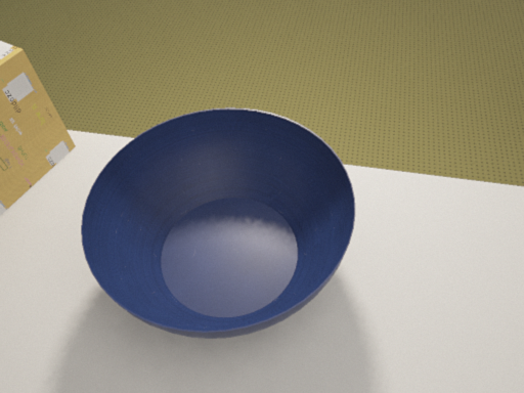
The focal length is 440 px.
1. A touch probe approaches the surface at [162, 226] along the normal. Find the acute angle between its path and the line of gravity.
approx. 48°
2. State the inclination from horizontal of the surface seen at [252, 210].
approx. 0°
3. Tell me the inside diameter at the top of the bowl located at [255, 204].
approx. 25 cm
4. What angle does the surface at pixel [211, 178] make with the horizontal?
approx. 52°
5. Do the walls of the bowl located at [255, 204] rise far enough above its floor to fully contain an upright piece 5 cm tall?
yes
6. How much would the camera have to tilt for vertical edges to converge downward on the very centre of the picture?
approx. 37°
